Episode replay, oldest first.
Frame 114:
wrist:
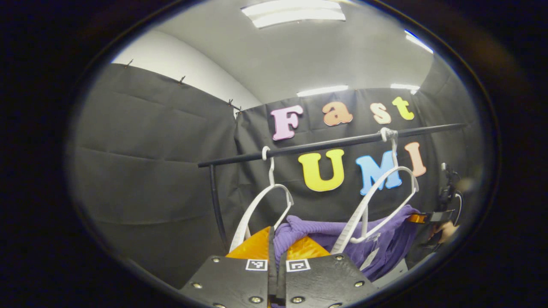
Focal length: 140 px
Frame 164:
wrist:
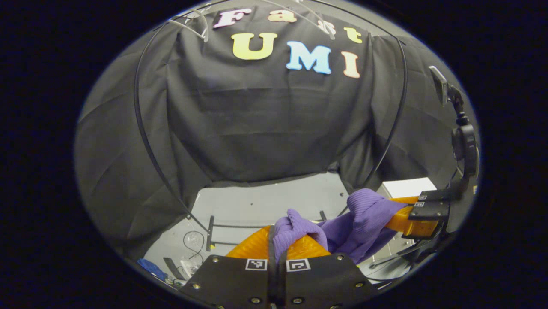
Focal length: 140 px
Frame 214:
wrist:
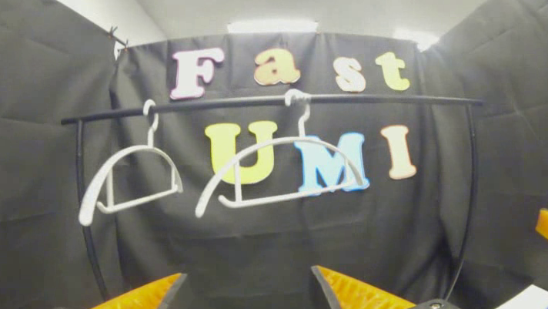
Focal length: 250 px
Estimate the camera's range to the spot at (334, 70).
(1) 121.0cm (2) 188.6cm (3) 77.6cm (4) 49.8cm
(1) 121.0cm
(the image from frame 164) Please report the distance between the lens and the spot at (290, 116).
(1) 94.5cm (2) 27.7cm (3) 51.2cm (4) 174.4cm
(1) 94.5cm
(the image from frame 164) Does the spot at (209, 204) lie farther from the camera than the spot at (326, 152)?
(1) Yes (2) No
(2) No
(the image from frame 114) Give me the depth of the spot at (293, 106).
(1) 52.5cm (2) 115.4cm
(2) 115.4cm
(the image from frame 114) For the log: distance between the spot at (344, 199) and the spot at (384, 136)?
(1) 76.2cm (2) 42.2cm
(1) 76.2cm
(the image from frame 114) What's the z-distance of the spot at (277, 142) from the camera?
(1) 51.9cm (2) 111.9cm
(2) 111.9cm
